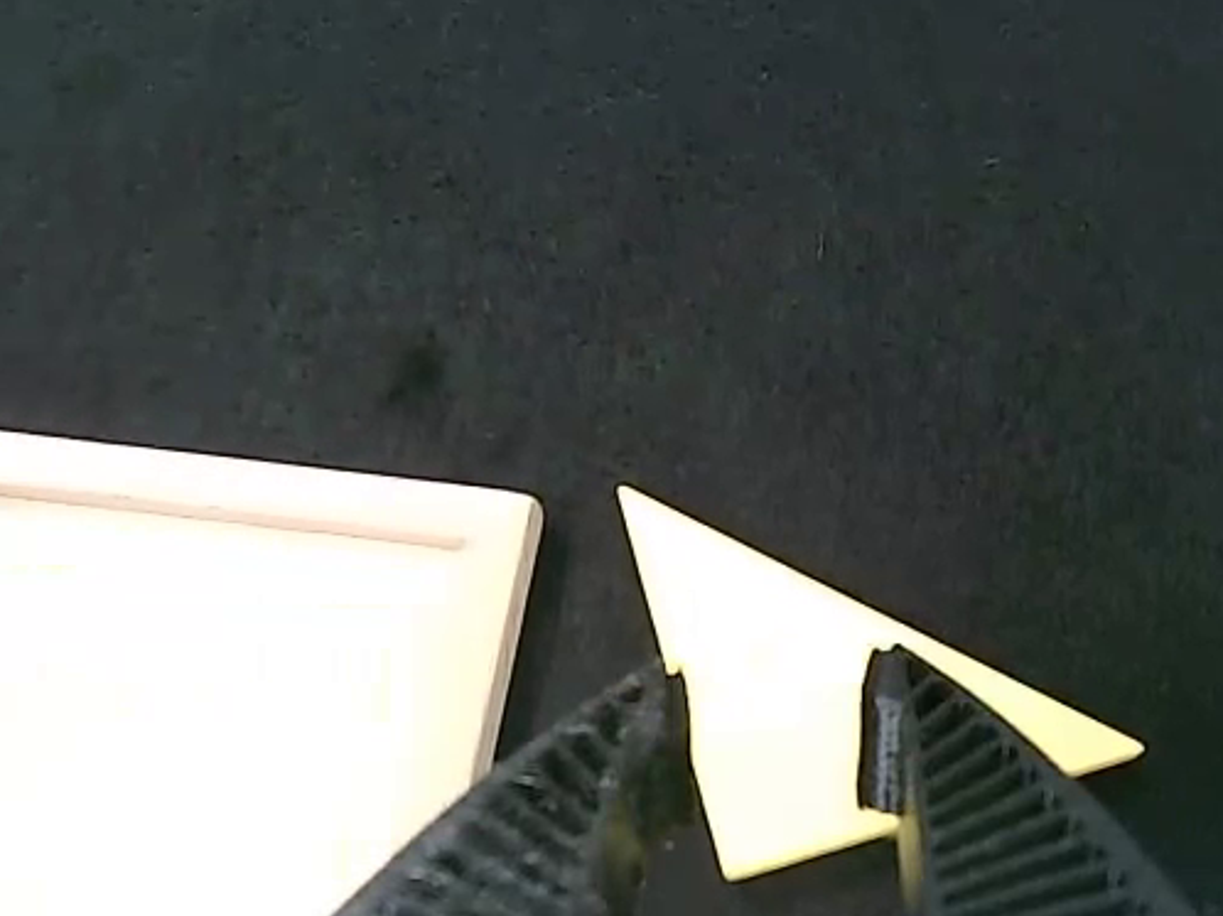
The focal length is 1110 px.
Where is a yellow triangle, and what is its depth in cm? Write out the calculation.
Location: (784, 676)
Opposite edges: (752, 876), (883, 615)
Size in pixels = sqrt((883 - 752)^2 + (876 - 615)^2) = 292 px
True size: about 4.8 cm
Depth = focal length * true size / size in pixels = 1110 * 4.8 / 292 = 18.2 cm
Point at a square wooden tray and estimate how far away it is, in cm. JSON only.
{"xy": [502, 615], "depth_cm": 18.8}
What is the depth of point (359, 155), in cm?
23.1
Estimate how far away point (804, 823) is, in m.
0.175
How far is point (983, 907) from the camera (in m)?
0.094
